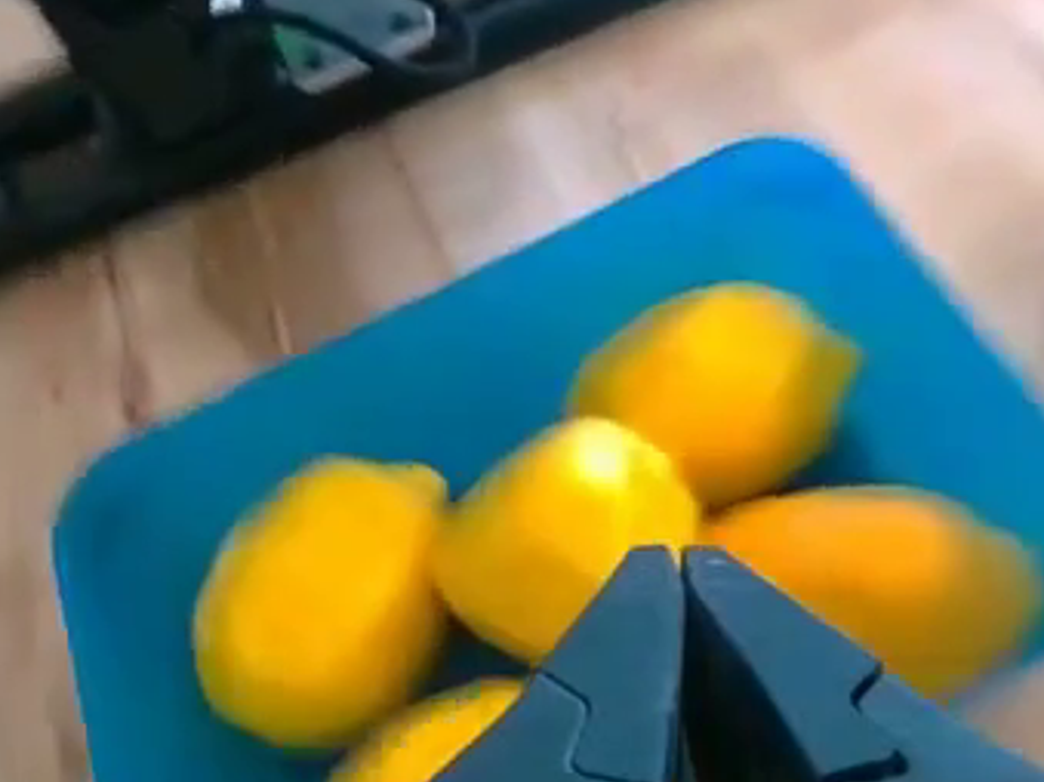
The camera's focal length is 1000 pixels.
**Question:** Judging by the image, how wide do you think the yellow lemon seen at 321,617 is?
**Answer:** The yellow lemon seen at 321,617: about 5.4 centimetres.

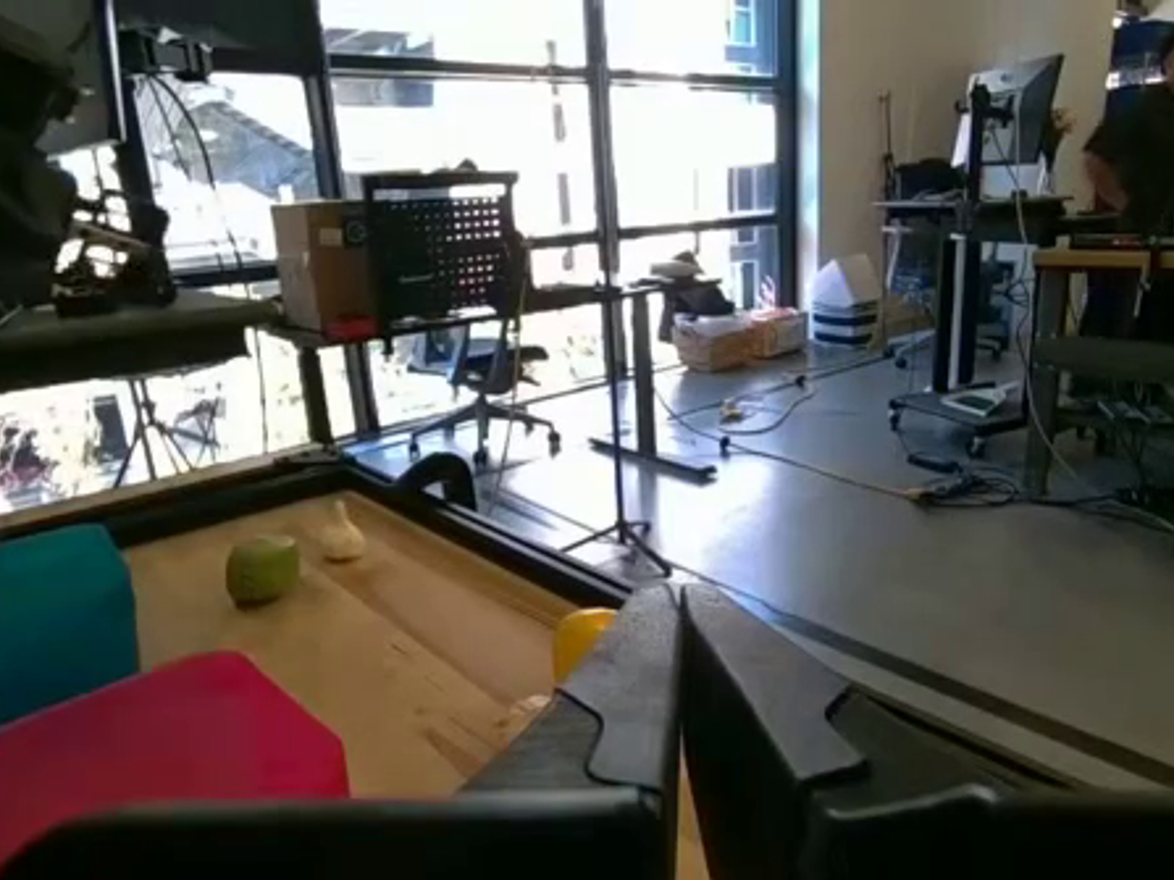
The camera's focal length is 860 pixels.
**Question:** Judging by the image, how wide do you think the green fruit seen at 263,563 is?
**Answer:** The green fruit seen at 263,563: about 4.5 centimetres.

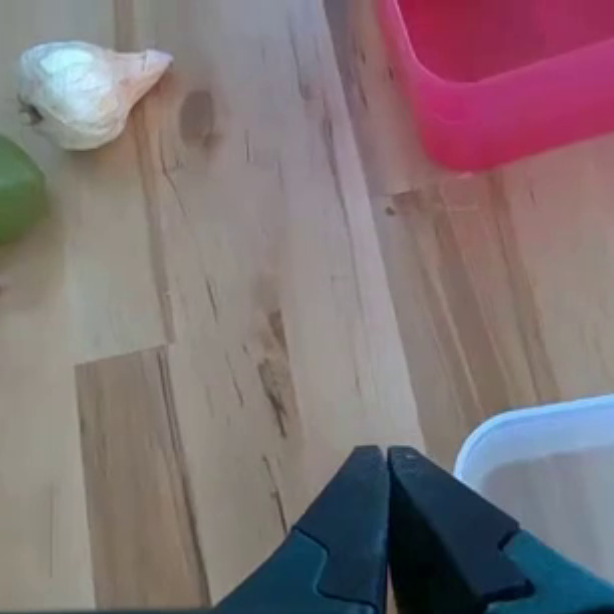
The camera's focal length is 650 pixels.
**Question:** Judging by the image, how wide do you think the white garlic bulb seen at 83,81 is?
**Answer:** The white garlic bulb seen at 83,81: about 4.9 centimetres.

